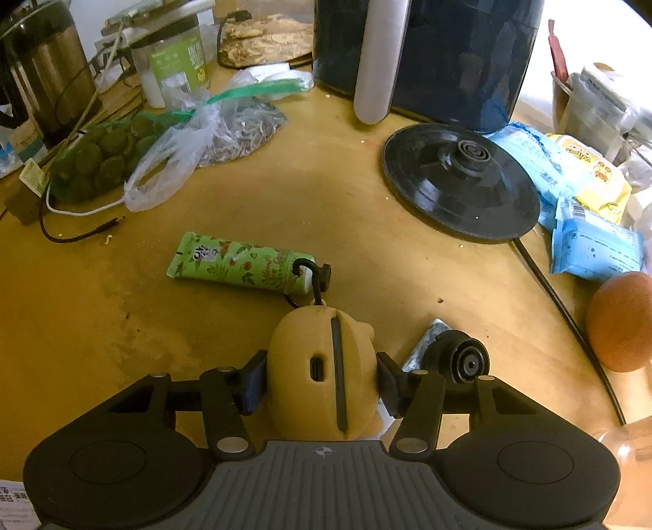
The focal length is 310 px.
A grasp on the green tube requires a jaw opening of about 3 cm.
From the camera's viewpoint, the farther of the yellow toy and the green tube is the green tube.
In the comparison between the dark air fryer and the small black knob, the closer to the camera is the small black knob.
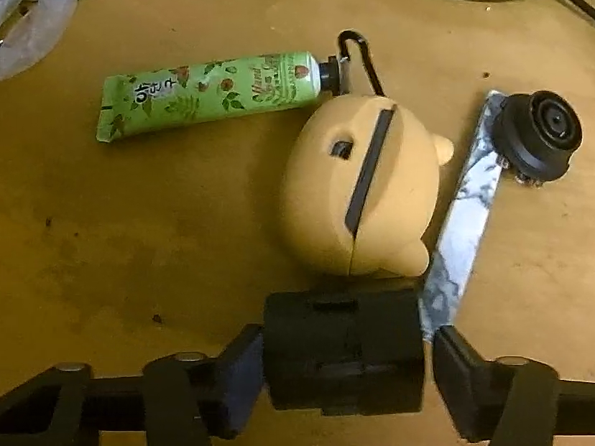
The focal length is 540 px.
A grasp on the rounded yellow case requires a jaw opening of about 5 cm.
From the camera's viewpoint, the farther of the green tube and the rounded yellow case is the green tube.
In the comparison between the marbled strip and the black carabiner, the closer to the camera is the marbled strip.
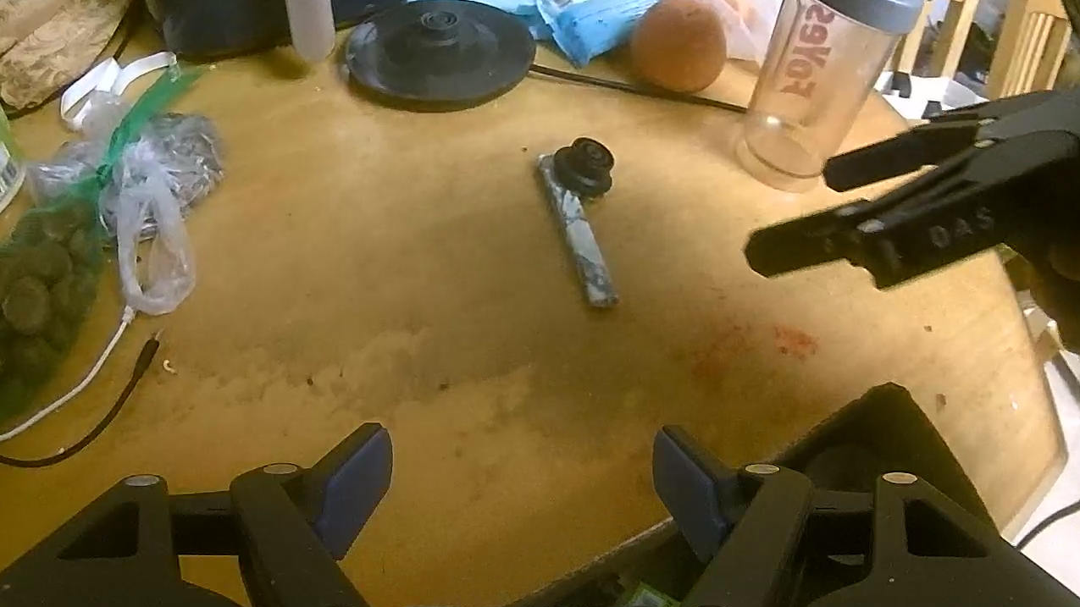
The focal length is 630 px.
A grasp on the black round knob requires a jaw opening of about 4 cm.
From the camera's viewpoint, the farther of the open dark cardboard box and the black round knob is the black round knob.
